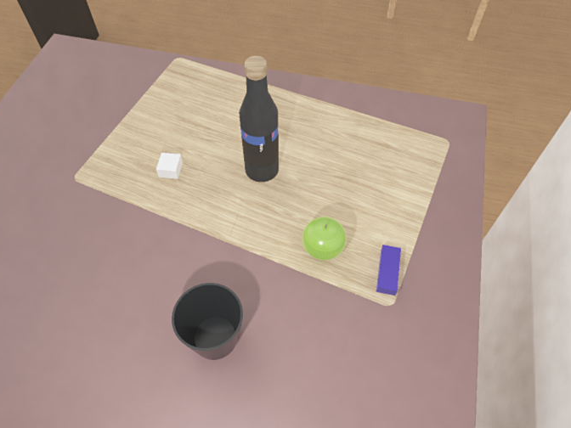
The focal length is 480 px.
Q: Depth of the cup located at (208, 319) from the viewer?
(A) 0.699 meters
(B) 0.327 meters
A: A
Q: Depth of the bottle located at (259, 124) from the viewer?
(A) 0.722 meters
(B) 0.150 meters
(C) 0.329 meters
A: A
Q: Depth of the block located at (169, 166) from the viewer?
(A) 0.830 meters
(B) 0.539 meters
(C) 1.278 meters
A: A
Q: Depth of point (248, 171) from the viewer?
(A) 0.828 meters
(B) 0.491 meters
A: A
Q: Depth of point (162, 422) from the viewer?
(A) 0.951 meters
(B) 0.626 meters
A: B
